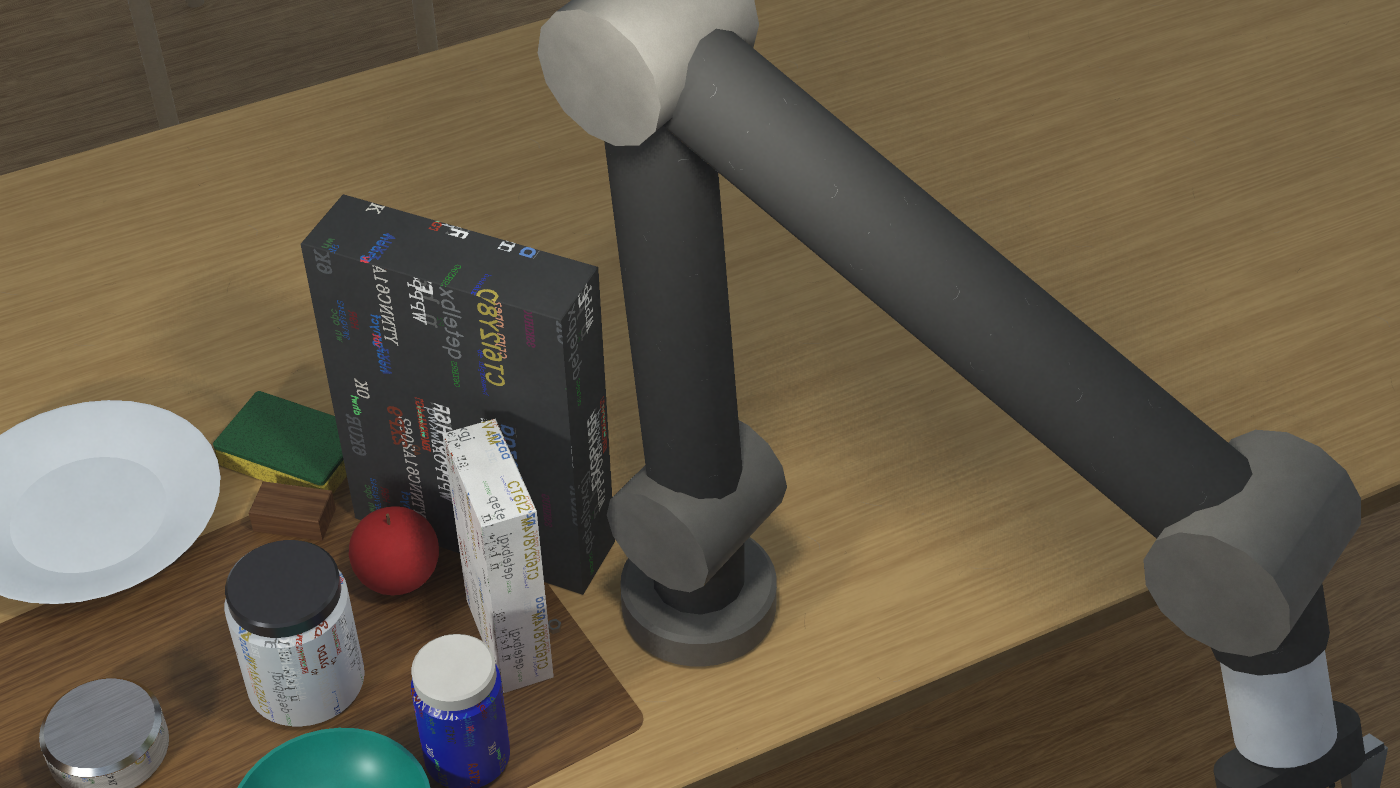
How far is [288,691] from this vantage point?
4.668ft

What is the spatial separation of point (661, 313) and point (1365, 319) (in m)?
0.762

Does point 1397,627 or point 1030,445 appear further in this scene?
point 1397,627

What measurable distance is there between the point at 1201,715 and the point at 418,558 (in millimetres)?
1061

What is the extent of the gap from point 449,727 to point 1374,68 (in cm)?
119.1

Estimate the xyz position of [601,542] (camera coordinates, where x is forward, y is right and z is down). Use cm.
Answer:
(154.8, -7.6, 11.4)

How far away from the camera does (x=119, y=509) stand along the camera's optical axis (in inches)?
63.12

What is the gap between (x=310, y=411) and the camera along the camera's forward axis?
164.6 centimetres

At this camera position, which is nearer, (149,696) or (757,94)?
(757,94)

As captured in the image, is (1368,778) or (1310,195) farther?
(1310,195)

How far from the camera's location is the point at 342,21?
3.144 m

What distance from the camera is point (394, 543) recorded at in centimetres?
150.4

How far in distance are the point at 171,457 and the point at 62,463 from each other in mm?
90

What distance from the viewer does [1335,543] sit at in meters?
1.139

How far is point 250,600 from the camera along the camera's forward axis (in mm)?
1391

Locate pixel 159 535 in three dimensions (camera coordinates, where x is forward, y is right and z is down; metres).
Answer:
(1.581, -0.424, 0.111)

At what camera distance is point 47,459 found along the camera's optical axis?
1637mm
